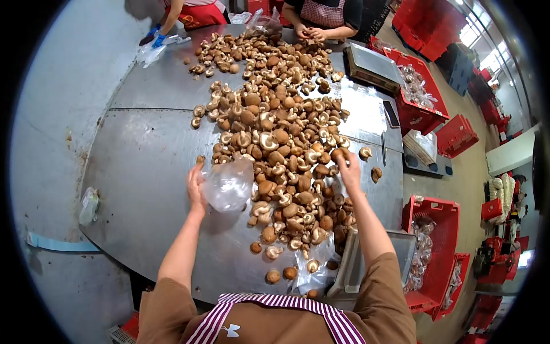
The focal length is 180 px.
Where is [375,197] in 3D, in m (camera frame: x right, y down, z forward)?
(0.417, 0.115, 0.677)

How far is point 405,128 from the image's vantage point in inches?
40.00

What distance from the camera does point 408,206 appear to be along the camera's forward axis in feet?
2.24

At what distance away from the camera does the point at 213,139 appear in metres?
0.68

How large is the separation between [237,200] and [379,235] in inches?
15.71

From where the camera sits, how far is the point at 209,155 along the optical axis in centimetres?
66.0

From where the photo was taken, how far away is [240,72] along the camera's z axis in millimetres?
778

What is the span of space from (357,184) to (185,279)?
55.1cm

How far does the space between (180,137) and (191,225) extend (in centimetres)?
42.1

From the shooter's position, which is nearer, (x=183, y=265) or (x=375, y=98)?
(x=183, y=265)

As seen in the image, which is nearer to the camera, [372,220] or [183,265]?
[183,265]

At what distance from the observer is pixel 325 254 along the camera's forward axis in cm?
54.8

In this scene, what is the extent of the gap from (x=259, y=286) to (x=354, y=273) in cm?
35.2

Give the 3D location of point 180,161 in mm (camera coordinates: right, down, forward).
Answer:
(-407, -43, 642)

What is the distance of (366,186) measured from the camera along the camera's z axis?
687 mm

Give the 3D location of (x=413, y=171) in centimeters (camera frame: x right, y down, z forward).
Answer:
(152.5, -0.1, 157.8)

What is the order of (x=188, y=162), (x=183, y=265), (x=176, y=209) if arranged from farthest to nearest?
1. (x=188, y=162)
2. (x=176, y=209)
3. (x=183, y=265)

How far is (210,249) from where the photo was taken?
57.7 centimetres

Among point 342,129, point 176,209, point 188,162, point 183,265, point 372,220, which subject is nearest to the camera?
point 183,265

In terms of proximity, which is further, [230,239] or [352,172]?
[230,239]

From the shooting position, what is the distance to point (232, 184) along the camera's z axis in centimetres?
45.4

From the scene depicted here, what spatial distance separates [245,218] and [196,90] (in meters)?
0.67

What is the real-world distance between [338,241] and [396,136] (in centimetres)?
63.4
